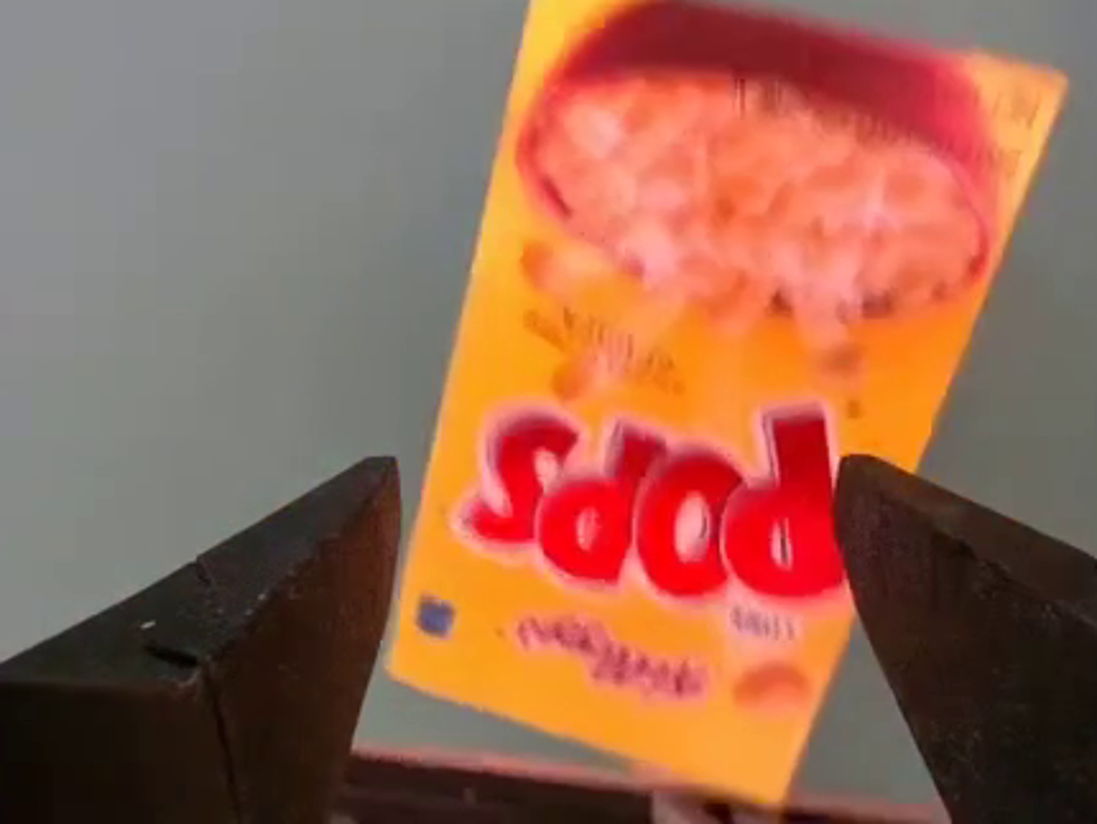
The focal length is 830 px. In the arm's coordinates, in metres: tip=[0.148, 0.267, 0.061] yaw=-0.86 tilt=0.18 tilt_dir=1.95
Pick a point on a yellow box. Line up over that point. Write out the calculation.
Yellow box: at (730, 366)
Where the gripper would land: (651, 443)
Error right in the image ≈ 0.012 m
Error up in the image ≈ 0.014 m
Image right, in the arm's axes = (cos(yaw), sin(yaw)) = (cos(-0.86), sin(-0.86)) = (0.652, -0.758)
Image up, in the arm's axes = (-sin(yaw), cos(yaw)) = (0.758, 0.652)
Move = error right * image right + error up * image up = 0.012 * (0.652, -0.758) + 0.014 * (0.758, 0.652) = (0.018, 0.000) m
New position = tip + move = (0.148, 0.267) + (0.018, 0.000) = (0.166, 0.267) m
Length of the move = sqrt(0.018^2 + 0.000^2) = 0.018 m
Already lined up (within 0.02 m)? 0.018 < 0.02, so yes
